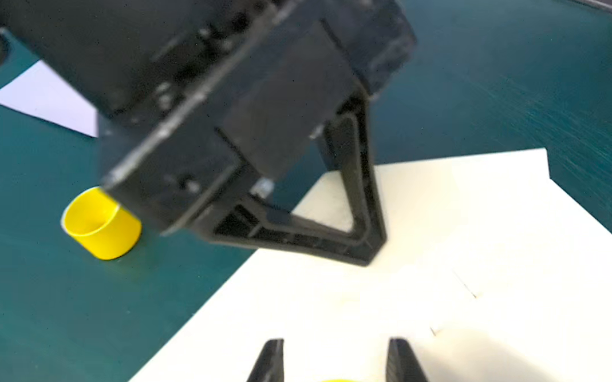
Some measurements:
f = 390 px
1. Camera distance of the yellow cap located at [101, 223], in centimeters? Digits only.
21.2
2. How do the point at [350, 245] and the point at [48, 155] compare, which is closer to the camera?
point at [350, 245]
3. Give the depth of the point at [298, 48] relative to the camera. (in centimeters) Digits only.
9.5
4. Range to the point at [243, 141], in centimeters? Digits only.
10.0
5. What's the range from the camera to the point at [513, 138], in centimeters? Digits only.
21.9
6. Tell me: the point at [251, 311] or the point at [162, 136], which is nearer the camera?
point at [162, 136]
